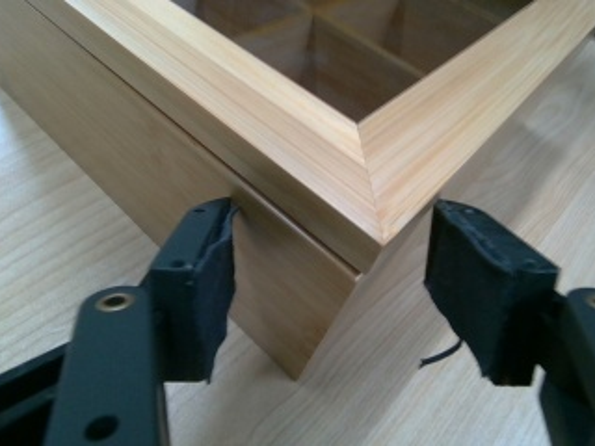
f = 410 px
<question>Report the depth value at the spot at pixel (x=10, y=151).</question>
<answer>Looks like 7.3 inches.</answer>
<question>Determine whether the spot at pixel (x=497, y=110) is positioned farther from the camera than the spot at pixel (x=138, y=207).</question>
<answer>no</answer>
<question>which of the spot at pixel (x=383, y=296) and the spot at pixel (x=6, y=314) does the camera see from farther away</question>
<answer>Probably the spot at pixel (x=383, y=296).</answer>
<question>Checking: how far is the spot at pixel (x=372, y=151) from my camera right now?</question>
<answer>Its depth is about 3.4 inches.</answer>
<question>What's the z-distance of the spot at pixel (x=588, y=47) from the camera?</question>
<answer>About 14.2 inches.</answer>
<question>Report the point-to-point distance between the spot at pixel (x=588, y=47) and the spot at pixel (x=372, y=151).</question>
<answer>About 15.4 inches, straight-line.</answer>
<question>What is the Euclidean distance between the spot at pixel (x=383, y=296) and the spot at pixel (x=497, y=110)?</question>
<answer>Roughly 3.6 inches in a straight line.</answer>
